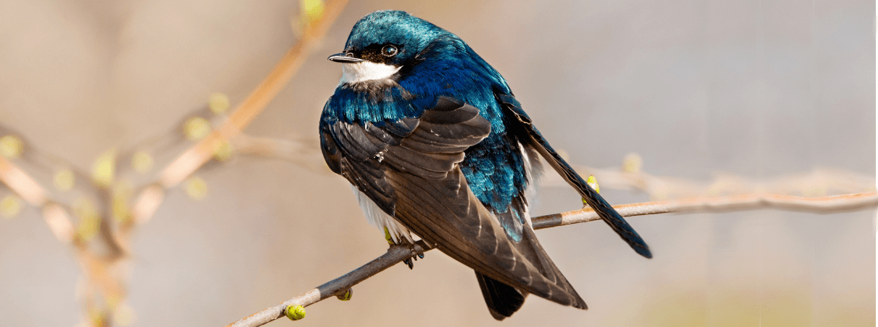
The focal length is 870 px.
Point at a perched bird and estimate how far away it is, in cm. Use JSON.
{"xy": [448, 155], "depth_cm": 28.8}
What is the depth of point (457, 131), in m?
0.294
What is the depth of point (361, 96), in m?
0.318
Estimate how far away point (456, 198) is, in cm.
27.6
